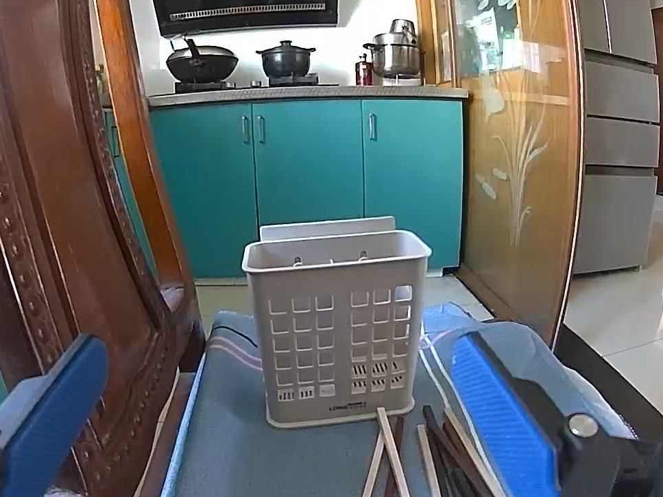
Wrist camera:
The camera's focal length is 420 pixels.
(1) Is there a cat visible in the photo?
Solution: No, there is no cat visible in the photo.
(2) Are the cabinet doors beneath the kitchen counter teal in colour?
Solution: Yes, the cabinet doors beneath the counter are teal.
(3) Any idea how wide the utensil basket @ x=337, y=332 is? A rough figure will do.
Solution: 14 cm.
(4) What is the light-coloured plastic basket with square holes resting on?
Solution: The basket is resting on a bluish-grey cloth.
